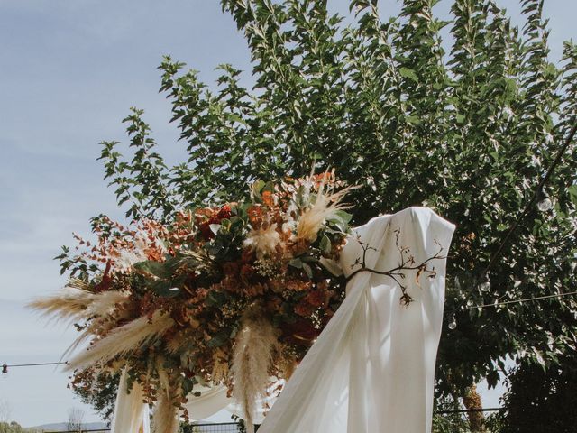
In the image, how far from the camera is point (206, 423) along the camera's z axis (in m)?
10.7

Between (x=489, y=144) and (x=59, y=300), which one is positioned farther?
(x=489, y=144)

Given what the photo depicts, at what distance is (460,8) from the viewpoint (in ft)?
13.7

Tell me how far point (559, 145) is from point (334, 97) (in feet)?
5.23

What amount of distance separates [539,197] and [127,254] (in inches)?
98.1

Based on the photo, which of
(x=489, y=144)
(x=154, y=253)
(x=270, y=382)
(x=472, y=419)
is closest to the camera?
(x=270, y=382)

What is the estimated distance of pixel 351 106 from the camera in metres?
4.25

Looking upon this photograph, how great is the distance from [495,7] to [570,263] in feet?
6.18

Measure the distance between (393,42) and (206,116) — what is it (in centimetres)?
171

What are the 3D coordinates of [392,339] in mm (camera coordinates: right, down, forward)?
(331, 392, 1911)

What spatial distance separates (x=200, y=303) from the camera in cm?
225

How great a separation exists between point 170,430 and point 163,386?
22cm

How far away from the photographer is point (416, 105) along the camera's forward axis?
4.04m

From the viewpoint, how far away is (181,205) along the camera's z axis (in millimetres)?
5828

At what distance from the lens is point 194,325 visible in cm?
227

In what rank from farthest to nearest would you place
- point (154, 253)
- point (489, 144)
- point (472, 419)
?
1. point (472, 419)
2. point (489, 144)
3. point (154, 253)

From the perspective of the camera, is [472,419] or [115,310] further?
[472,419]

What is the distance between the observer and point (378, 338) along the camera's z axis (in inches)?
76.8

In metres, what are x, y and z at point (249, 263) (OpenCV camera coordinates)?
(-0.14, 0.17, 2.20)

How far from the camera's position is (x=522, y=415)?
622cm

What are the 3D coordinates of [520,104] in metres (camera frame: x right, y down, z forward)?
(1.58, -0.76, 4.08)

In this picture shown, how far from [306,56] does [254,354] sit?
2.88 metres

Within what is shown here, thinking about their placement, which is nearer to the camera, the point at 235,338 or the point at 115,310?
the point at 235,338
